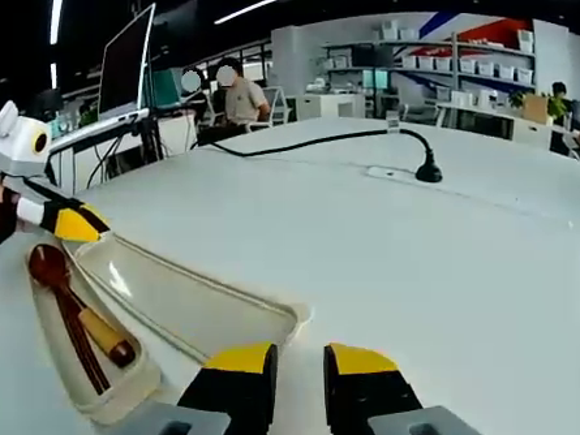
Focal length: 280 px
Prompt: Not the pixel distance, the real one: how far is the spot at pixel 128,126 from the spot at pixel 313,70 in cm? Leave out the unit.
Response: 563.2

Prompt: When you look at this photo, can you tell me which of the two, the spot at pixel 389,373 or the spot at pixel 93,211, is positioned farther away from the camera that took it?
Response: spot at pixel 93,211

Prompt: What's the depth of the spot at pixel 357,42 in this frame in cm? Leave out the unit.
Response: 457.6

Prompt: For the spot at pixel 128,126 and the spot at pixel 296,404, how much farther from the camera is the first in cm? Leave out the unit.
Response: 36.2

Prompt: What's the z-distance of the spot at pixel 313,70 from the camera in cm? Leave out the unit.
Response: 521.2

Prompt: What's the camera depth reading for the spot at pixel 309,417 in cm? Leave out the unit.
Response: 9.6

